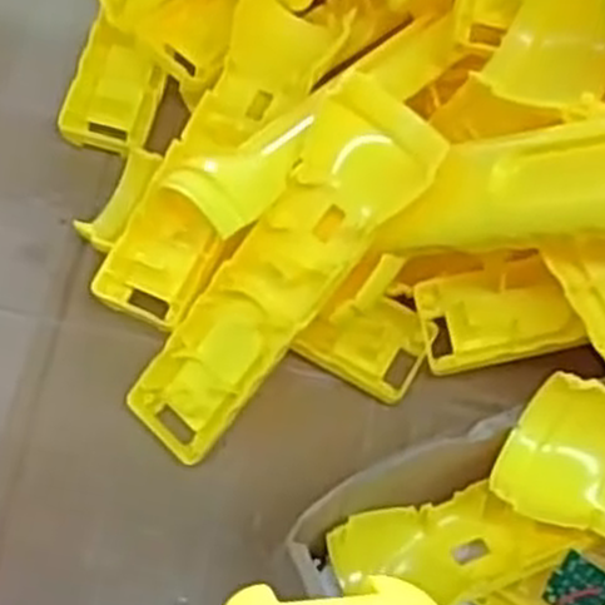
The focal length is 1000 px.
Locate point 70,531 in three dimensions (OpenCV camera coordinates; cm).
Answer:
(-9.8, 9.7, 41.0)

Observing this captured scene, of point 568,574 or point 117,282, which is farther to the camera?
point 117,282

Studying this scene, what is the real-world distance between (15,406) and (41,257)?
0.243ft

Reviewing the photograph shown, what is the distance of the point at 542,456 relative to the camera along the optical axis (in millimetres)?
377

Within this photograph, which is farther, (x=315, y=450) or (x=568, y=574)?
(x=315, y=450)

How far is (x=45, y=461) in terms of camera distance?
42.3 cm

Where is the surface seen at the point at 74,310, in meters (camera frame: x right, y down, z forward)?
(-0.104, 0.004, 0.455)

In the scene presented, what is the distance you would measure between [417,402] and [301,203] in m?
0.10

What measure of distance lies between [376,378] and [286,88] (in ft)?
0.44

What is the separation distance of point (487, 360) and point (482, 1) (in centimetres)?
14.1

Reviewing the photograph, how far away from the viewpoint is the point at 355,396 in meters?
0.45

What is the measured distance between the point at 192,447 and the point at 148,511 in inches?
1.30

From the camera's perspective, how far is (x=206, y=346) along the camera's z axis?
0.42m

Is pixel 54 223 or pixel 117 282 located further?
pixel 54 223

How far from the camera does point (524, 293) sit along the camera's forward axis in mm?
440

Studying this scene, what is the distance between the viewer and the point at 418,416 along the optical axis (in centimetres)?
44.3

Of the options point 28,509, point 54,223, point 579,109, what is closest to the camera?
point 579,109

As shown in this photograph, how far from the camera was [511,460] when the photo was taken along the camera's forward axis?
377 millimetres

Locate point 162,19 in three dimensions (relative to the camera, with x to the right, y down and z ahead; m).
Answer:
(-0.067, -0.131, 0.489)

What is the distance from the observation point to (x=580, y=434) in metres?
0.38

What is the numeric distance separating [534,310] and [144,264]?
0.17 metres

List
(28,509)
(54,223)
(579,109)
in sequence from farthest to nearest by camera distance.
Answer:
(54,223), (28,509), (579,109)

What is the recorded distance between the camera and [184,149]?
445 millimetres
